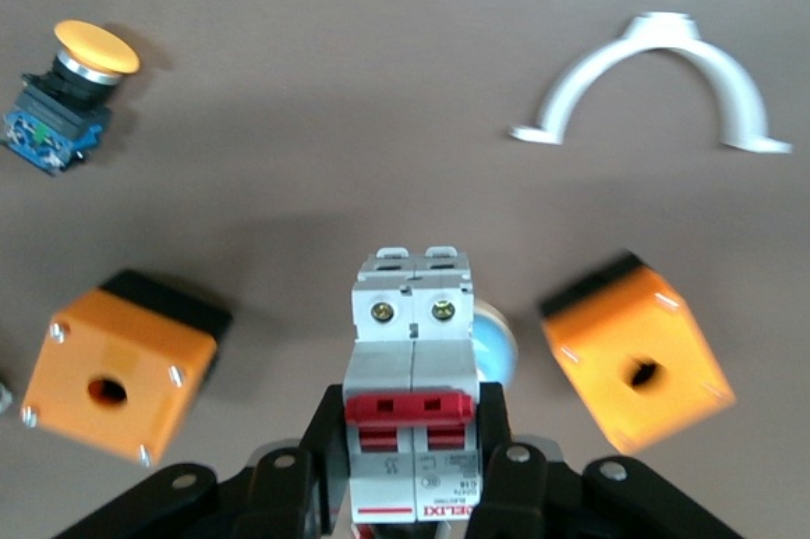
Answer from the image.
Filling the blank in 'the white curved clip at (674, 32) is to the ___ of the breaker at (410, 380)', which word makes it false, left or right?
A. right
B. left
Answer:
B. left
If this photo were flipped left-to-right, would the breaker at (410, 380) appear to the right or left of the white curved clip at (674, 32)?
A. left
B. right
Answer:
B. right
If this photo were flipped upside down, would the breaker at (410, 380) appear above the white curved clip at (674, 32)?
A. yes
B. no
Answer:
A. yes
Rebuilding this photo as paper cutout layers, should the breaker at (410, 380) be placed behind the white curved clip at (674, 32)?
A. no
B. yes
Answer:
A. no
